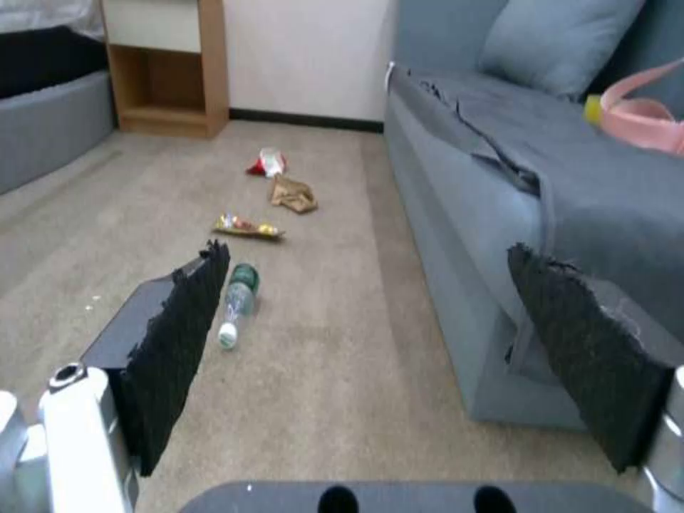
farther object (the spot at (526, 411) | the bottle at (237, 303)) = The bottle at (237, 303)
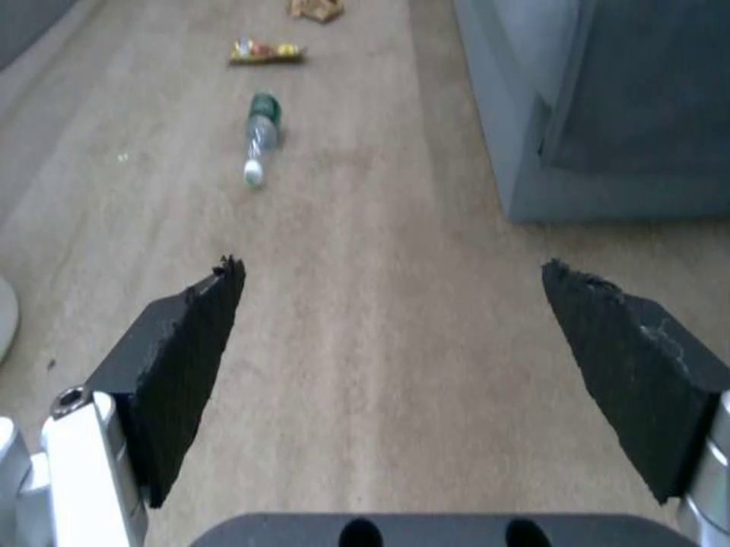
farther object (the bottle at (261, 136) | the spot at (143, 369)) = The bottle at (261, 136)
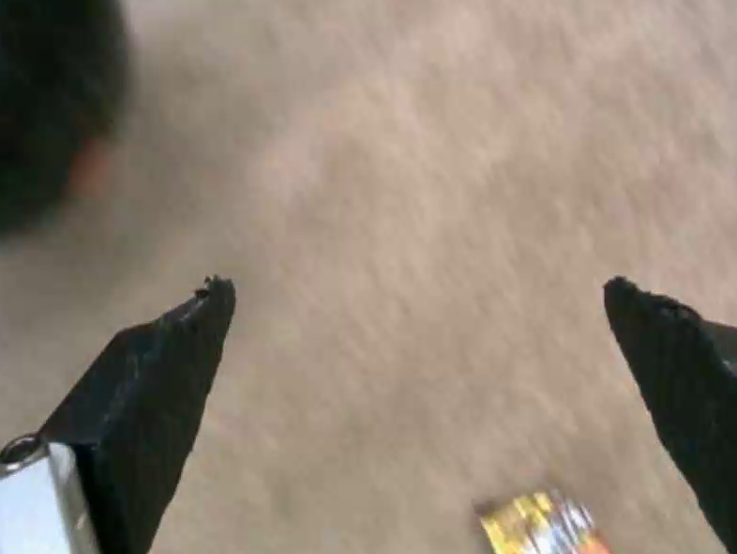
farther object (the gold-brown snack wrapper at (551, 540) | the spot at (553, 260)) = The spot at (553, 260)
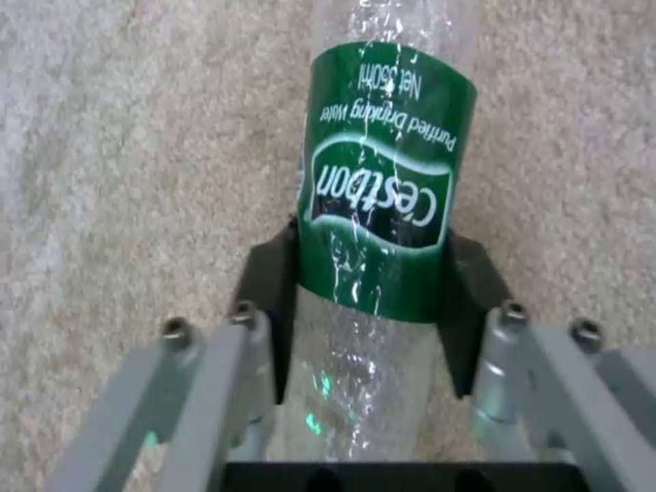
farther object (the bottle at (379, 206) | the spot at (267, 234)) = The spot at (267, 234)
